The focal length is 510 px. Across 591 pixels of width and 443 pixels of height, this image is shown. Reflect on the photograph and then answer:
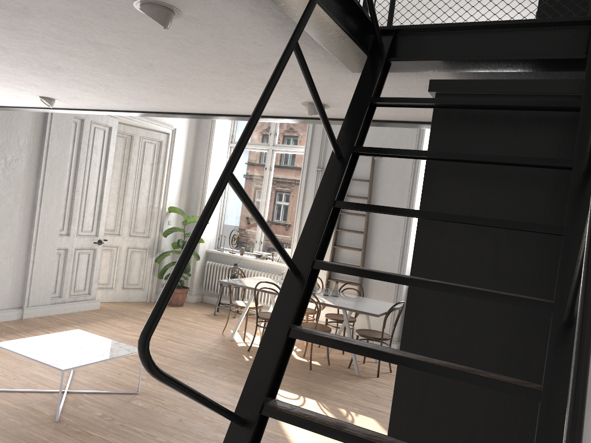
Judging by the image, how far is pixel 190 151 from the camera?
29.4 feet

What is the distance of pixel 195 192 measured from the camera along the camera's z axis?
9.04 metres

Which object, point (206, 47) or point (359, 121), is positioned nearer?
point (359, 121)

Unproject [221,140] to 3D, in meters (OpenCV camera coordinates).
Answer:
(-1.32, -1.52, 9.11)

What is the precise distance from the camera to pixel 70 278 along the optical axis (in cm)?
709

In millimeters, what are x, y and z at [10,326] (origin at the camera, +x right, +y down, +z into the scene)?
(-3383, 1192, 6080)

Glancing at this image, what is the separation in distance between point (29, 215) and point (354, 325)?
4.66 meters

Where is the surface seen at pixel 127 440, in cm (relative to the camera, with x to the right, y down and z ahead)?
(-120, 154, 367)

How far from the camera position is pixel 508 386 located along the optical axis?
133 cm

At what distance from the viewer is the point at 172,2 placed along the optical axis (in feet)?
6.07

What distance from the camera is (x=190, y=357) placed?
5.79 metres

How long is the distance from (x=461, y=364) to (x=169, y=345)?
4.82 m

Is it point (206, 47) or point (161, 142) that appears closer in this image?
point (206, 47)

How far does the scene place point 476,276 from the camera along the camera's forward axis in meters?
1.95

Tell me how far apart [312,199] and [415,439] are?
6.11 metres

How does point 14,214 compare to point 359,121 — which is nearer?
point 359,121

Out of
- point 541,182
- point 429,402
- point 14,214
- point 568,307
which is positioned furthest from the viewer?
point 14,214

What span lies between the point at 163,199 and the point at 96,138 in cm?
163

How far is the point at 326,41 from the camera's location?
199cm

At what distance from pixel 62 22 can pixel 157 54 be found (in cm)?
46

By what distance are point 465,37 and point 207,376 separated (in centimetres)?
425

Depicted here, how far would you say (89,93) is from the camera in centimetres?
385

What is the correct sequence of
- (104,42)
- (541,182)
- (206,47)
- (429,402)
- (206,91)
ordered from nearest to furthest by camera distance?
(541,182)
(429,402)
(206,47)
(104,42)
(206,91)
